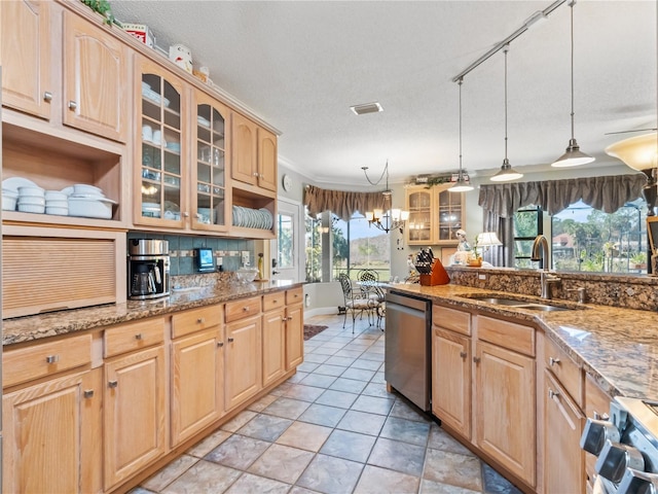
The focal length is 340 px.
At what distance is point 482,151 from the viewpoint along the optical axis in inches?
194

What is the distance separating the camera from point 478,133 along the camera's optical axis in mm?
4137

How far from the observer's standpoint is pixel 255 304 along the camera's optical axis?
8.60 feet

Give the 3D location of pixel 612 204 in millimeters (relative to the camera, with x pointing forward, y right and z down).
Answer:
(5203, 4356, -656)

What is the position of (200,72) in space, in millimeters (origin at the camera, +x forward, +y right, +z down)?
(2551, -965, -1314)

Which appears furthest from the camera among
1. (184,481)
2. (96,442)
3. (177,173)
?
(177,173)

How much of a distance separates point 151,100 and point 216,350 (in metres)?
1.65

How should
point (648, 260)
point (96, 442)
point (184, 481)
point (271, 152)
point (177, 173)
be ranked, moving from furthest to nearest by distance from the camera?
1. point (648, 260)
2. point (271, 152)
3. point (177, 173)
4. point (184, 481)
5. point (96, 442)

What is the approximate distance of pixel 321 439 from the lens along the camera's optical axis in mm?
2197

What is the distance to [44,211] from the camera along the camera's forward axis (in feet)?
5.29

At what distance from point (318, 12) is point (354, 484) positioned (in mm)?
2666

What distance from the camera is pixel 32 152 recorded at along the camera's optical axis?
1.78m

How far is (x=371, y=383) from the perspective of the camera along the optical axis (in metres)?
3.13

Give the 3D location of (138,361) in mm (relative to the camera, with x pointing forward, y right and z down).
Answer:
(1682, -948, 570)

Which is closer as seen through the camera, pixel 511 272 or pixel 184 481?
pixel 184 481

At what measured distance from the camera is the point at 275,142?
345 centimetres

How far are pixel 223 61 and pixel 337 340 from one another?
349cm

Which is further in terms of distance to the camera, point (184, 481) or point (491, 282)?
point (491, 282)

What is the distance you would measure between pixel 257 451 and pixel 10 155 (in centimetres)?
210

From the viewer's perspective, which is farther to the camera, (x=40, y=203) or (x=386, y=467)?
(x=386, y=467)

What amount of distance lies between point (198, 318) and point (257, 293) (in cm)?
61

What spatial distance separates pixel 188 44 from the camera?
2344 millimetres

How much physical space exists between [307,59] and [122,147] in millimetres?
1443
